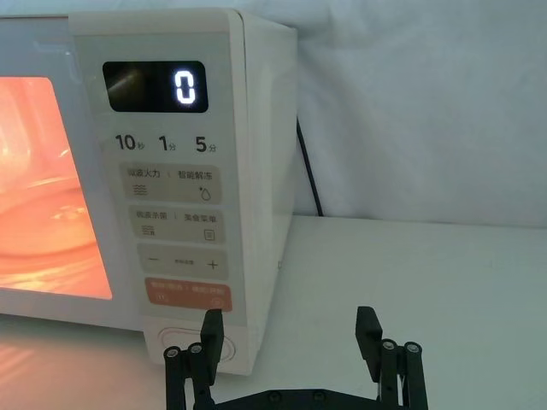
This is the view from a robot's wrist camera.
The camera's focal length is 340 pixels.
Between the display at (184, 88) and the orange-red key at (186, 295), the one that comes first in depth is the display.
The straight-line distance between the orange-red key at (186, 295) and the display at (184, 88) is 0.13 meters.
